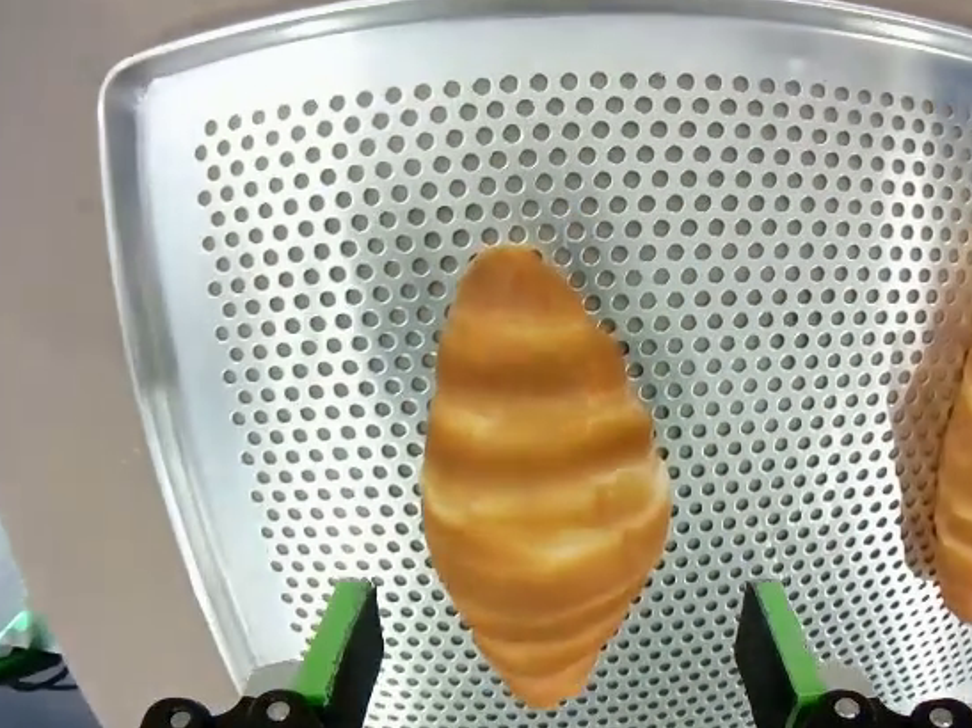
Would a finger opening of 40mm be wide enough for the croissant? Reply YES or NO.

NO.

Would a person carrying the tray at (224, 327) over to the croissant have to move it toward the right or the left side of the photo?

Right.

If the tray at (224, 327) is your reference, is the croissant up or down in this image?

Down.

